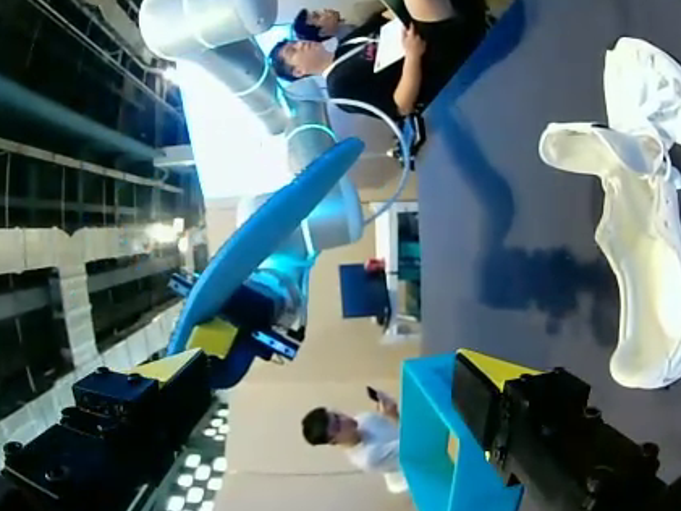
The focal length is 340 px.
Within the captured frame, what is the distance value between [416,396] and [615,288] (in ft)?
1.92

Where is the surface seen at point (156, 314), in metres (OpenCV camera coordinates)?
(-3.509, 1.195, 5.825)

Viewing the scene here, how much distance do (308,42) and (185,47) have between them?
1128 millimetres

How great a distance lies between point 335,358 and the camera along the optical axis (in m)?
2.73

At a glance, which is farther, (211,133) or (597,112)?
(211,133)

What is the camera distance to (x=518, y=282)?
1.664ft

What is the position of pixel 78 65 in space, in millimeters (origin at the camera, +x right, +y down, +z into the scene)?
(-4079, -2843, 3508)

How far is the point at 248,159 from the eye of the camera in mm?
1977

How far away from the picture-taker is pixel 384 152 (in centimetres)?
216.9

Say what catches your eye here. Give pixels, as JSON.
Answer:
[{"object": "insole", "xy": [272, 236]}, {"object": "shoe", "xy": [659, 220]}]

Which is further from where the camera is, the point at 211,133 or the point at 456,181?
the point at 211,133

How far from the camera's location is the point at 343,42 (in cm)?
141.0

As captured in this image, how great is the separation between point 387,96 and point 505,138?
950 mm

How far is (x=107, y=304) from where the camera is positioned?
15.640 ft

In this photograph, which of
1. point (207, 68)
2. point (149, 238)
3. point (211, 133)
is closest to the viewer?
point (207, 68)

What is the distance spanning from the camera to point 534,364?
1.482 feet

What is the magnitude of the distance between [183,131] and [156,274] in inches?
116.95

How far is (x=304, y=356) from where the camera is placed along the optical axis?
2.71m
